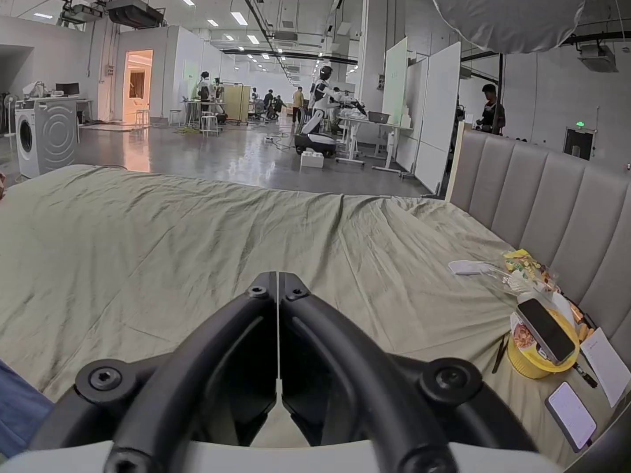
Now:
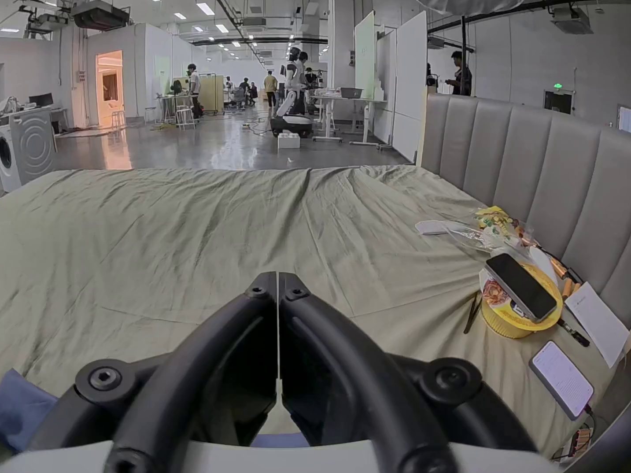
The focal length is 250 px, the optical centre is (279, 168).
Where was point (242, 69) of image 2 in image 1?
[269, 82]
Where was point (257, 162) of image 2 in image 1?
[276, 177]
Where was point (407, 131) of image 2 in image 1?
[431, 161]
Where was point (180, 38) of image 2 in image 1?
[210, 45]
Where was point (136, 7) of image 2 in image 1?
[170, 9]
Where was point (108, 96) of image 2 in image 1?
[134, 93]
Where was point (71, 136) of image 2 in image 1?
[93, 128]
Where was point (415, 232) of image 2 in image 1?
[448, 271]
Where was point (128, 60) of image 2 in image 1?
[158, 61]
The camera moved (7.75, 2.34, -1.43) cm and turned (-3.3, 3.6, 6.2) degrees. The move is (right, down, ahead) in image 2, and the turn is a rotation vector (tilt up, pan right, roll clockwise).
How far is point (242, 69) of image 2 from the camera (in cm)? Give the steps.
In image 1: (269, 82)
Lens distortion: small
Without the rotation = (269, 82) rotated by (3.3, -3.6, -6.2) degrees = (243, 68)
Shift in x = 243 - 242 = 1 px, too small to triangulate
Depth ~ 692.0 cm
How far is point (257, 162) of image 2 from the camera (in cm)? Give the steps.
In image 1: (276, 177)
Lens distortion: small
Without the rotation = (276, 177) rotated by (3.3, -3.6, -6.2) degrees = (261, 164)
Shift in x = 261 - 257 = 4 px, too small to triangulate
Depth ~ 297.5 cm
